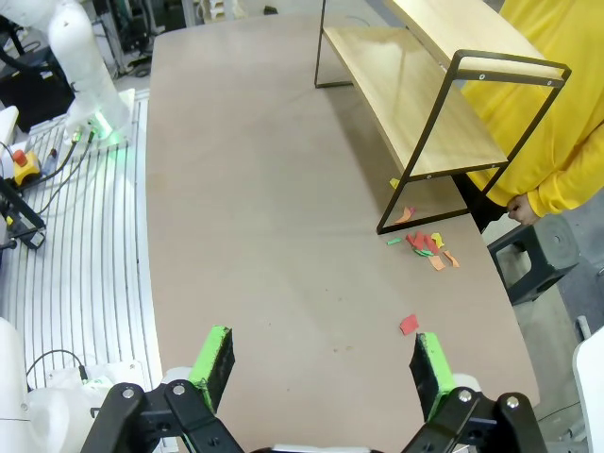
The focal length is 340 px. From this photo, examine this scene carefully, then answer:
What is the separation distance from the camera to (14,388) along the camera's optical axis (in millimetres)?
266

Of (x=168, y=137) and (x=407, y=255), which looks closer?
(x=407, y=255)

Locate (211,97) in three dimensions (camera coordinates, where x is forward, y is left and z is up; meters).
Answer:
(0.761, 0.196, 0.326)

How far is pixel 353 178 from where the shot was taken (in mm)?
605

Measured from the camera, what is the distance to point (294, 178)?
2.032ft

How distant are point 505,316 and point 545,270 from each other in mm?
388

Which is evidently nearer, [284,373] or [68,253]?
[284,373]

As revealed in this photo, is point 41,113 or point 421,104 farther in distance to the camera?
point 41,113

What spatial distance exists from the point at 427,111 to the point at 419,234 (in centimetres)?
19.7

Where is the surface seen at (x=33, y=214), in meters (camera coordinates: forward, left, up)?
(0.712, 0.673, 0.052)

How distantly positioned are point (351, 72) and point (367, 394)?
48.5cm

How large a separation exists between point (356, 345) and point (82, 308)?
2.048 ft

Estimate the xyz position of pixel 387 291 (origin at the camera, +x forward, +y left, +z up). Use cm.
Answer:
(50.5, -14.1, -8.5)

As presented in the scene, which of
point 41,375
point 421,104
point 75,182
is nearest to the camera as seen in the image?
point 421,104

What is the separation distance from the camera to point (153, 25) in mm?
1689

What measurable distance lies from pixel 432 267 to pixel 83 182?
924 mm

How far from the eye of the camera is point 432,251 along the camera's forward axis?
1.717 ft

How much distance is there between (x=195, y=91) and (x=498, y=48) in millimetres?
705

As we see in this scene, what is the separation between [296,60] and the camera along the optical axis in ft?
2.604

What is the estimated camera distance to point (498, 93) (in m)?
0.469

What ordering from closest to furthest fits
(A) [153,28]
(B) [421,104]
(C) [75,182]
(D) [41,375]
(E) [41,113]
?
1. (B) [421,104]
2. (D) [41,375]
3. (C) [75,182]
4. (E) [41,113]
5. (A) [153,28]

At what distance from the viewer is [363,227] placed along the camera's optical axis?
1.829 feet

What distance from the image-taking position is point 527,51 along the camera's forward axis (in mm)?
265
